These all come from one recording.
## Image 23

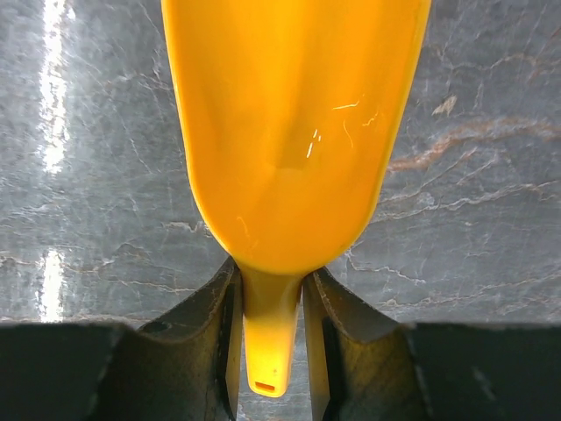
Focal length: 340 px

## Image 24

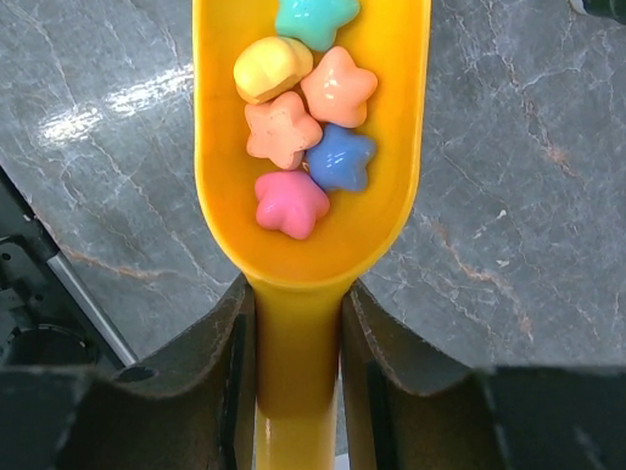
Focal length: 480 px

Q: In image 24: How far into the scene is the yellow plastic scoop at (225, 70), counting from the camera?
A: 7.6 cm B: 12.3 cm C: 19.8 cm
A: B
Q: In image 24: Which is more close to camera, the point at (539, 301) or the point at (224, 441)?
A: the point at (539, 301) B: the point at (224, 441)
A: B
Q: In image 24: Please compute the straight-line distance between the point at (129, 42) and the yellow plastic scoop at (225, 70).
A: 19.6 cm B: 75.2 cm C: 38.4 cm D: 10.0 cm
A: A
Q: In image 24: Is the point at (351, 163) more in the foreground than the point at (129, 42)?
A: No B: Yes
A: B
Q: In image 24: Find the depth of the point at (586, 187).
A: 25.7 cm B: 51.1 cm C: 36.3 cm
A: C
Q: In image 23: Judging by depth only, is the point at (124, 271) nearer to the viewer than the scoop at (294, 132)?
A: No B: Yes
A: A
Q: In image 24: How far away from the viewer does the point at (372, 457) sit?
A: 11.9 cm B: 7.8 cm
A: B
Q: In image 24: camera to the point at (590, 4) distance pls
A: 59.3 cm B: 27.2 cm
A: B
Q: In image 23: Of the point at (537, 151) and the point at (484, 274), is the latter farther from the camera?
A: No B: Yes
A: B
